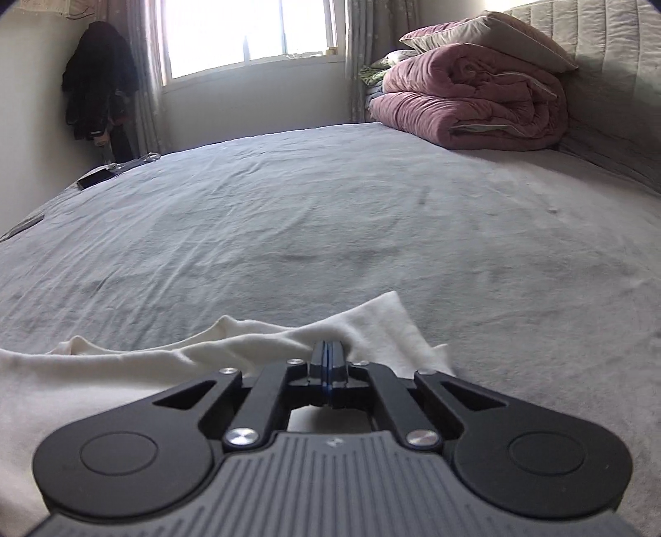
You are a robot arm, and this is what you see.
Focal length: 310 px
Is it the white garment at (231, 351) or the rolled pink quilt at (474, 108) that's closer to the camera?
The white garment
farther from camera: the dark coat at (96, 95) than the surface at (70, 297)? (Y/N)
Y
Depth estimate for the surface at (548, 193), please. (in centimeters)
39.7 cm
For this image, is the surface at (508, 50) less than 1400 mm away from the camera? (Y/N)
Y
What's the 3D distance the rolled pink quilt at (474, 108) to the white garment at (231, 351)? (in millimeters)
824 mm
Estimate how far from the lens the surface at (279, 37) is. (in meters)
1.897 m
